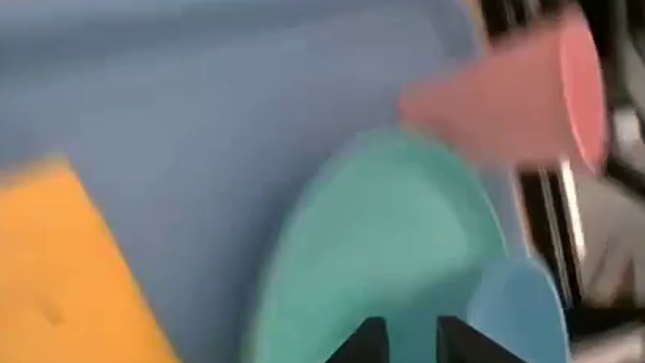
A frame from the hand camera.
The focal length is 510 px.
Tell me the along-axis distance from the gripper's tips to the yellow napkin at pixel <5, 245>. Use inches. Something like 1.5 in.
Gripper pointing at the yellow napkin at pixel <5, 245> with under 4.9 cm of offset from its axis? no
